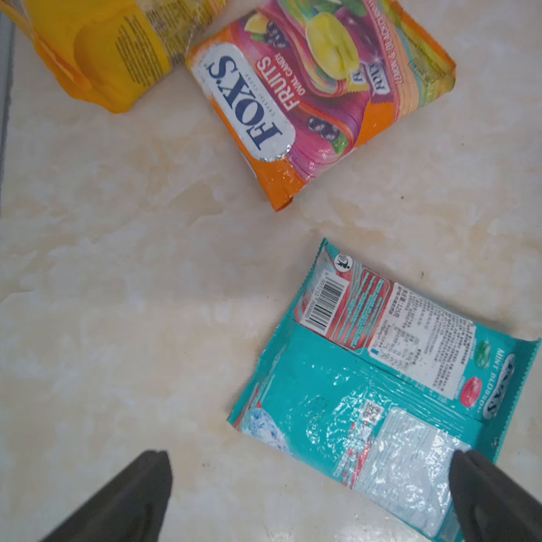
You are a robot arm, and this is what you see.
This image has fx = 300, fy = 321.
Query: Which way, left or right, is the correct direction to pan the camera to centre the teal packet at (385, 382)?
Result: right
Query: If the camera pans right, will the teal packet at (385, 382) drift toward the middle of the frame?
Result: yes
